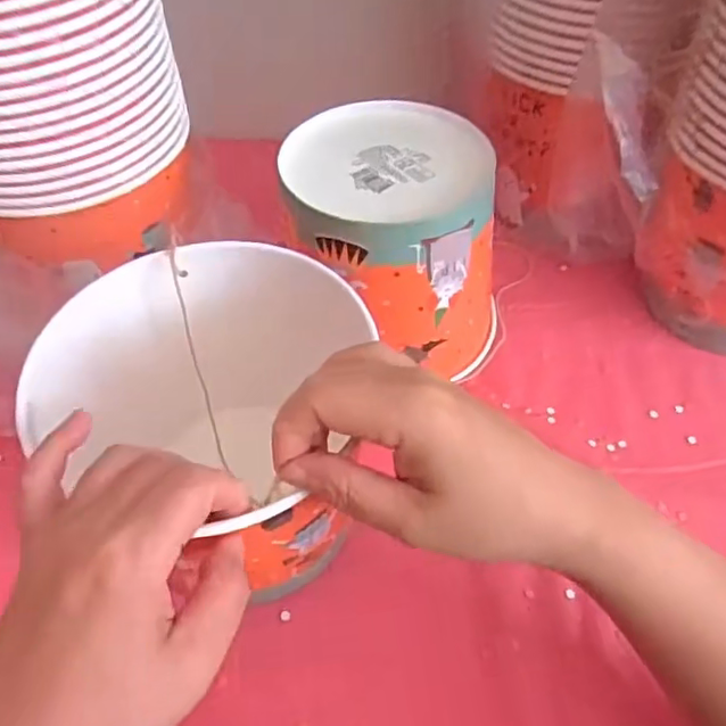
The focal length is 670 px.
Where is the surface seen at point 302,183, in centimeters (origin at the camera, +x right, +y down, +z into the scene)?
(-3.6, -10.5, 39.2)

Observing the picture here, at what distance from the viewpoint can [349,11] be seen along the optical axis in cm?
56.4

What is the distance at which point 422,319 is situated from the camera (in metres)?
0.41

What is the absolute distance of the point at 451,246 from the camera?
0.38 metres

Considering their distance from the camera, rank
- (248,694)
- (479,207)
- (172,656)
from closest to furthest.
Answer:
(172,656) < (248,694) < (479,207)

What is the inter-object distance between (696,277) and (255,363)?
11.44 inches

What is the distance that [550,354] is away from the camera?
1.553 ft

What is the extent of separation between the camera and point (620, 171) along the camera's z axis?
1.311ft

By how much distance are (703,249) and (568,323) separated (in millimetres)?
105

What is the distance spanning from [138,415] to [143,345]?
0.04 m

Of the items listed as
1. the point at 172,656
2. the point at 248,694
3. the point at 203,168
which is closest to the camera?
the point at 172,656

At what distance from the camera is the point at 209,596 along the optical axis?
0.24 meters

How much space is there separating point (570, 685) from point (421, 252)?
9.52 inches

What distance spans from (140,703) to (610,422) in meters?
0.33

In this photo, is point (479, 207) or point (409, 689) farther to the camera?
point (479, 207)

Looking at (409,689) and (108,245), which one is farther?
(108,245)

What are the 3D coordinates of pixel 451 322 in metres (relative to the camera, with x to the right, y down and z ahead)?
(0.056, -0.026, 0.427)

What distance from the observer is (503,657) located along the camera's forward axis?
347 millimetres

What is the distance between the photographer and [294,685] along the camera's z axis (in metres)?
0.34

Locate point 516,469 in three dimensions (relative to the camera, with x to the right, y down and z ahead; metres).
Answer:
(0.055, 0.038, 0.240)

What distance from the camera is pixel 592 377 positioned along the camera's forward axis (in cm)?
45.9

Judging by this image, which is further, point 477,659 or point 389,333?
point 389,333
